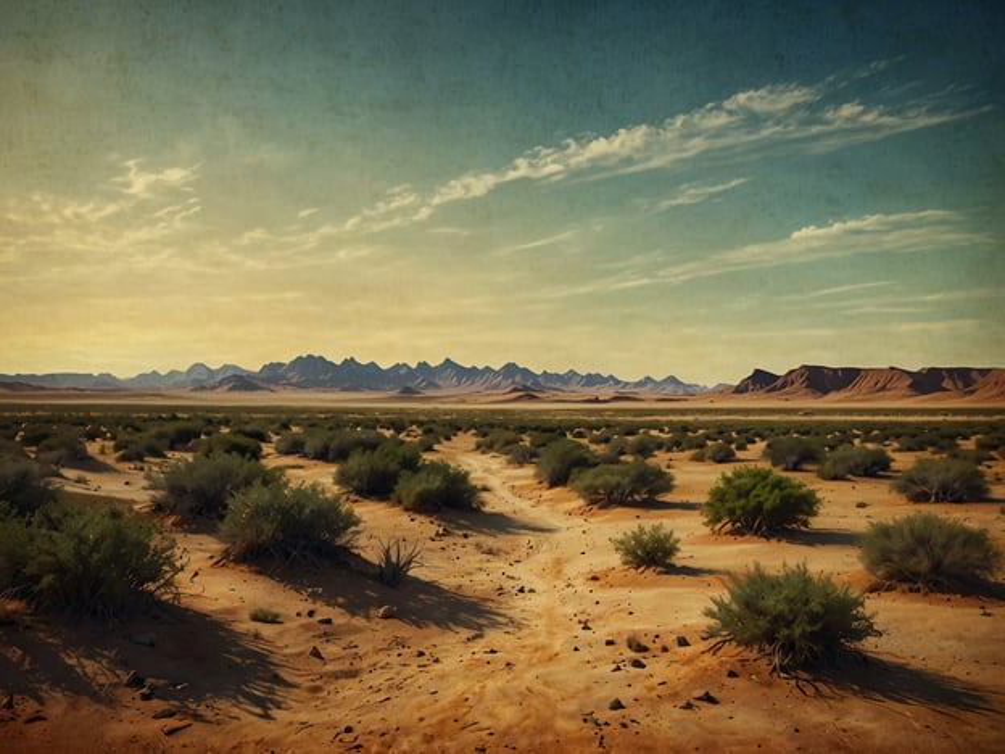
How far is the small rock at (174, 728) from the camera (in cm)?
568.0
